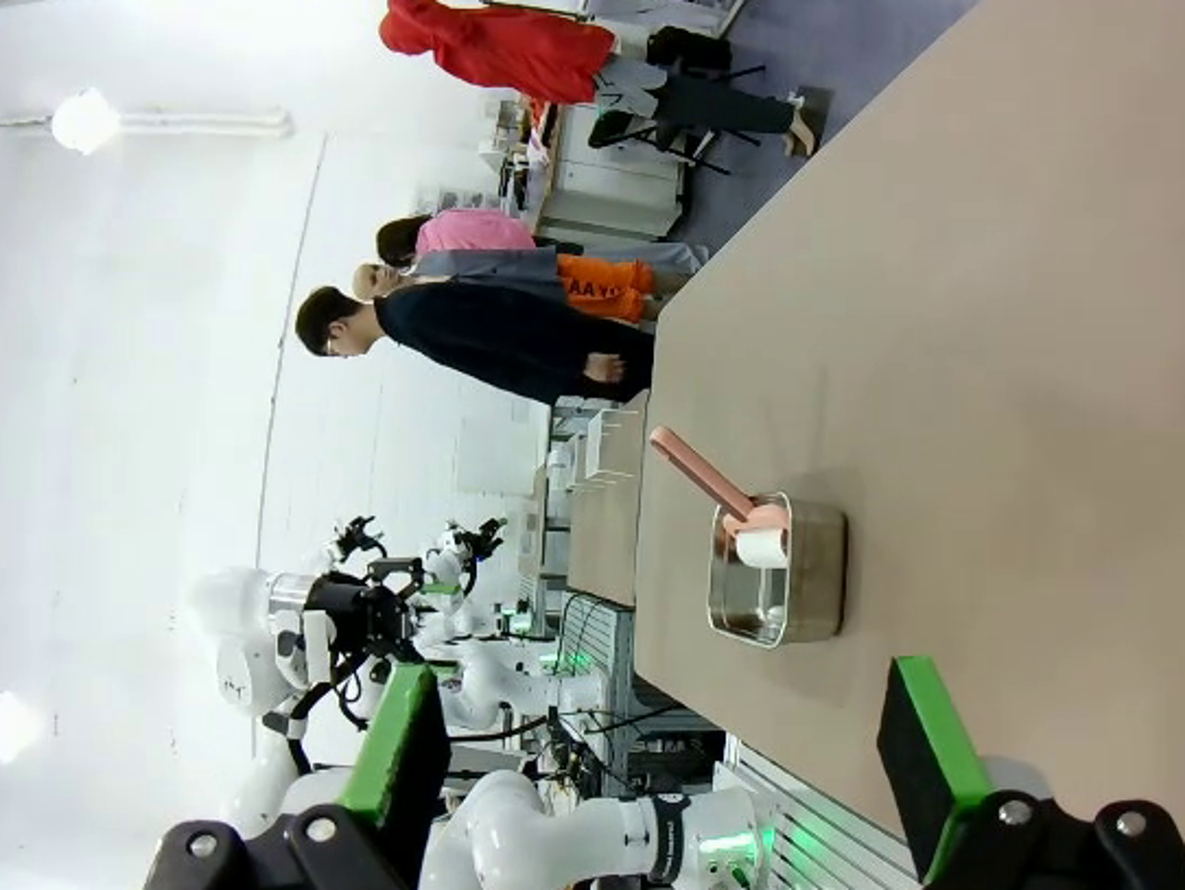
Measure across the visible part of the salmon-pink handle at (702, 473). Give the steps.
True span ≈ 10.9 cm
Edge pixels: (652, 431), (749, 513)
Span in pixels = sqrt((749 - 652)^2 + (513 - 431)^2) = 127 px
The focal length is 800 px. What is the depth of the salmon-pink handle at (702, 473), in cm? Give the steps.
Depth = focal length * true span / span in pixels = 800 * 10.9 / 127 = 68.7 cm
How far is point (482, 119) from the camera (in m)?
4.950
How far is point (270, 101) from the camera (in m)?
4.568
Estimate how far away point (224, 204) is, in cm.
461.8
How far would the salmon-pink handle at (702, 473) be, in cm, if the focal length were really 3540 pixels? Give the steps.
Depth = focal length * true span / span in pixels = 3540 * 10.9 / 127 = 303.8 cm
